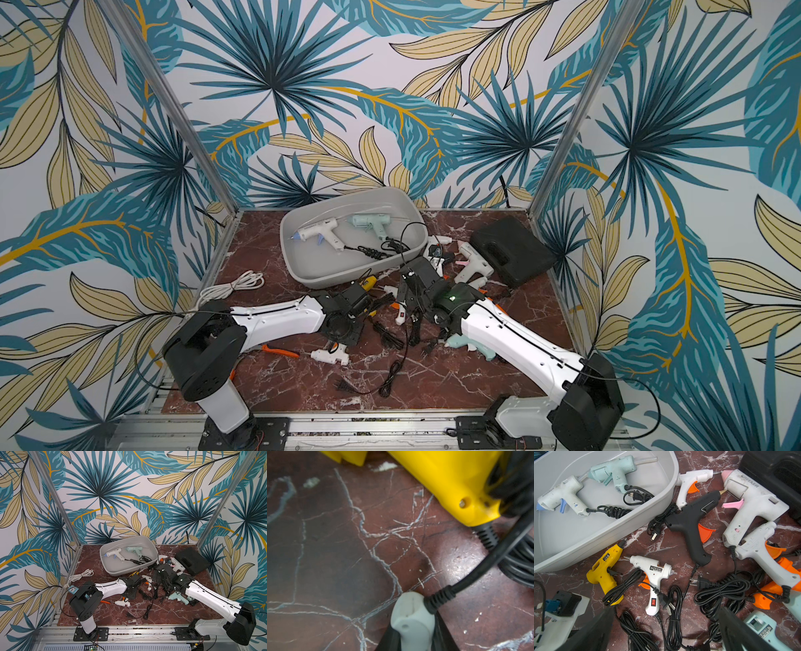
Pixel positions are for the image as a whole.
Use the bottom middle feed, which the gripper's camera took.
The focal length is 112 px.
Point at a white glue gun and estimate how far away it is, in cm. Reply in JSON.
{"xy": [410, 611], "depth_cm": 6.7}
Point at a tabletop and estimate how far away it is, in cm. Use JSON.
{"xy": [325, 554], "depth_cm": 8.5}
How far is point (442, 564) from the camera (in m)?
0.09
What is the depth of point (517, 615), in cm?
9.7
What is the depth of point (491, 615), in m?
0.10
